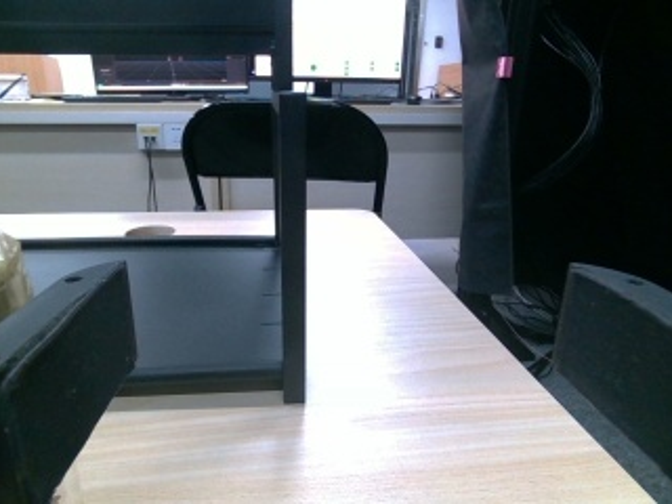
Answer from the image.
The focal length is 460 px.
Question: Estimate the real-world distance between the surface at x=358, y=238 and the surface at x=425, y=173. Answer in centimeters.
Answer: 120.7

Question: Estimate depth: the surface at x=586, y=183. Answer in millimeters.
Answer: 1241

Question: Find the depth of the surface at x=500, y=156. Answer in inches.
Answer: 49.5

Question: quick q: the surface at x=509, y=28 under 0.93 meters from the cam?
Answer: no

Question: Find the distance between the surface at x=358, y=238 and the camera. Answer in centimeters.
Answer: 44.3

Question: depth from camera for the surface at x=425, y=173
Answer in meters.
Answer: 1.590

